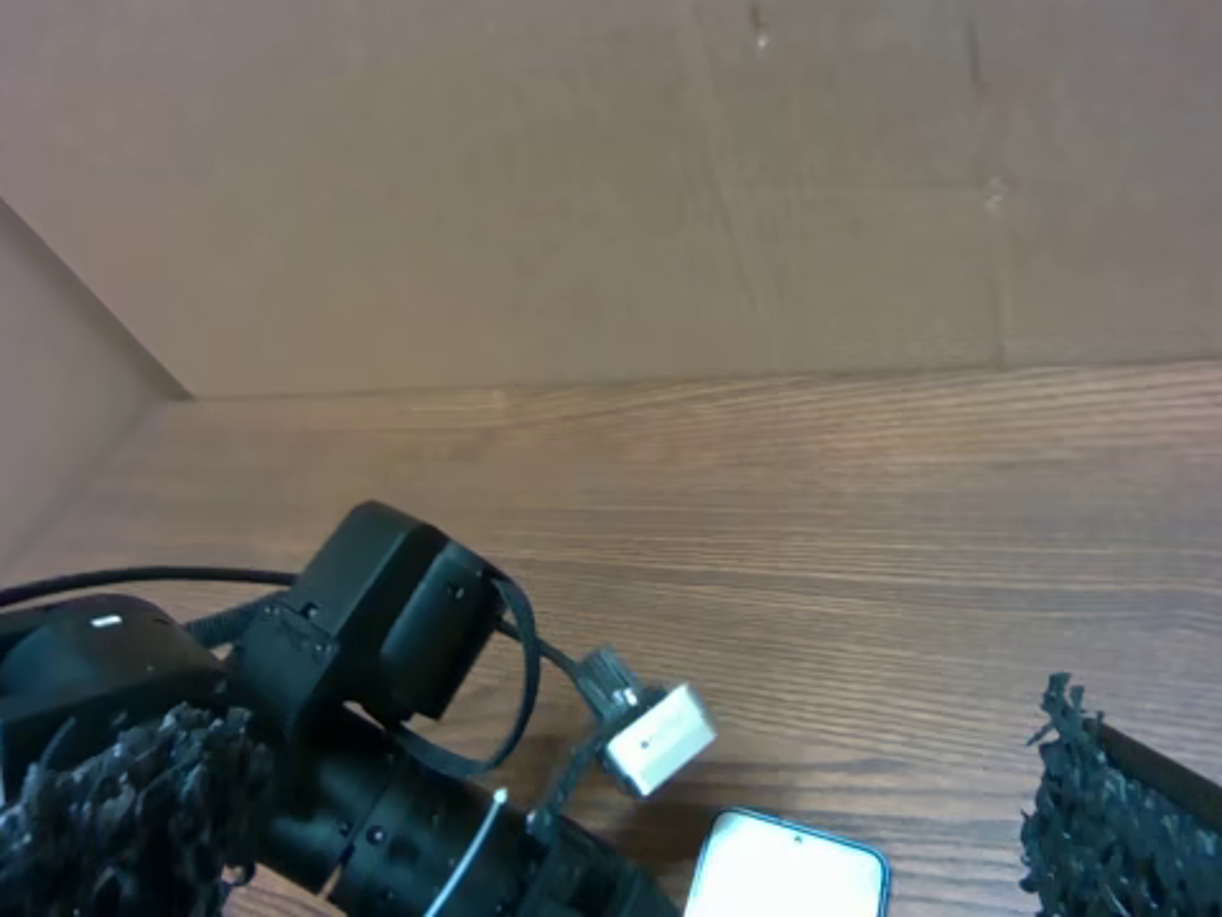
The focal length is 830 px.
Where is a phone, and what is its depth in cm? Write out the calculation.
Position in the image: (785, 869)
Opposite edges: (698, 862), (884, 862)
Size in pixels = 884 - 698 = 186 px
Physical size ≈ 8.1 cm
Depth = focal length · physical size / size in pixels = 830 · 8.1 / 186 = 36.1 cm
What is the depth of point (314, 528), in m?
0.66
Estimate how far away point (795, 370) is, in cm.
56.9
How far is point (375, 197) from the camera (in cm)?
58.1
